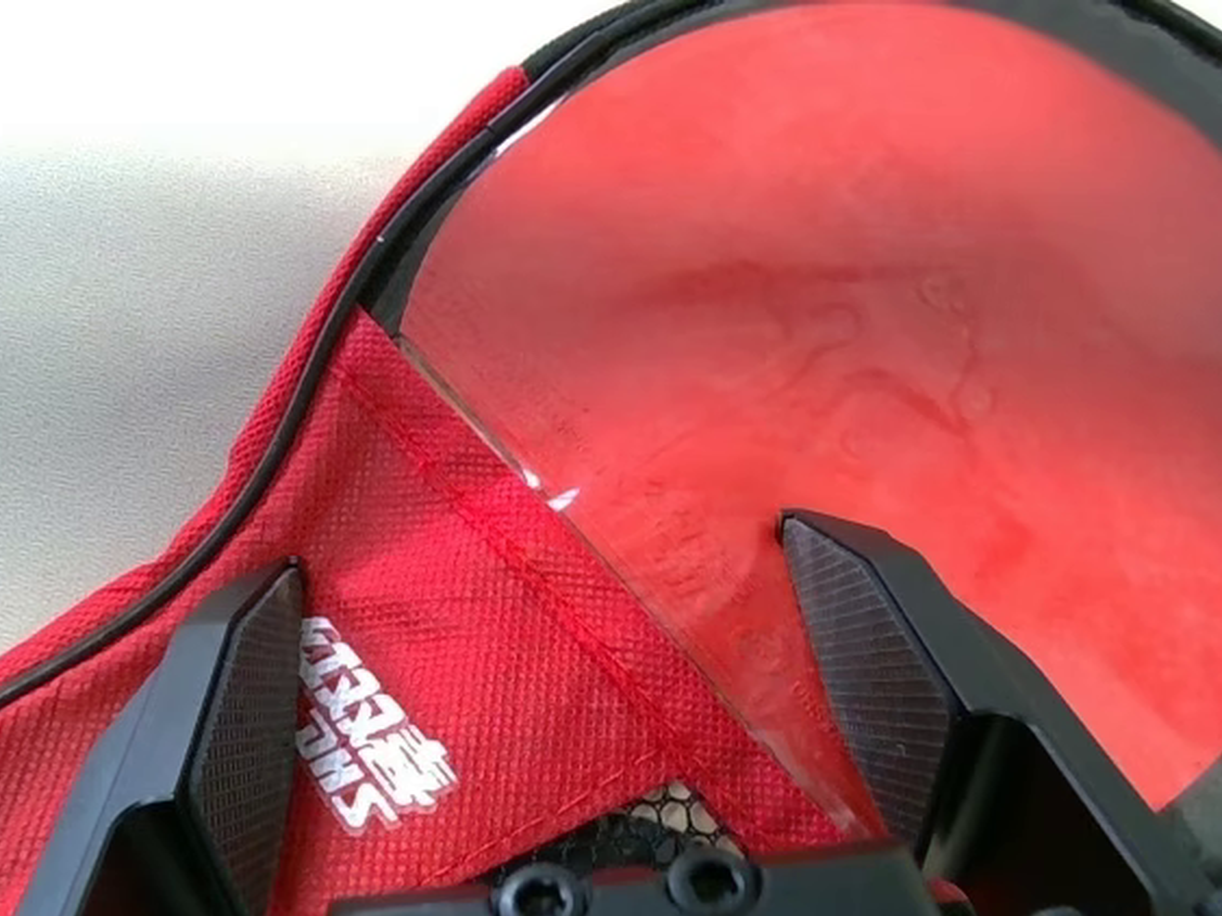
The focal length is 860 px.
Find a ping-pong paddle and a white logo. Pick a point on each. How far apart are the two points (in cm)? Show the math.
Ping-pong paddle: at (906, 304), depth ≈ 13.2 cm
White logo: at (370, 728), depth ≈ 11.6 cm
Gap in the image plane ≈ 10.1 cm
Depth gap = 13.2 - 11.6 = 1.6 cm
Total distance = √(gap in the image plane² + depth gap²) = √(10.1² + 1.6²) = 10.2 cm
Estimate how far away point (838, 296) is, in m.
0.132
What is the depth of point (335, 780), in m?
0.115
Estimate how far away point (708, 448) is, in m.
0.123
